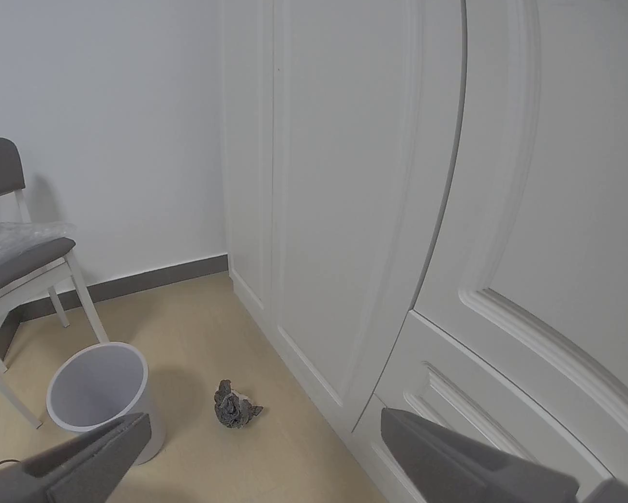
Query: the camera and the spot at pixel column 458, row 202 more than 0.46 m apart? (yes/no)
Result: no
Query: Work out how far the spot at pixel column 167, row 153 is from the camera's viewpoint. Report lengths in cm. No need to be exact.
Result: 89 cm
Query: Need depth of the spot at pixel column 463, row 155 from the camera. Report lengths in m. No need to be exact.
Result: 0.24 m
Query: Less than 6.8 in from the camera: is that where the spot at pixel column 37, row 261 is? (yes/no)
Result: no
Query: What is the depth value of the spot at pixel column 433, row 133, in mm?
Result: 263 mm
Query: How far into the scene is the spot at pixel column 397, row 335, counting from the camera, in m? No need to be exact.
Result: 0.35 m
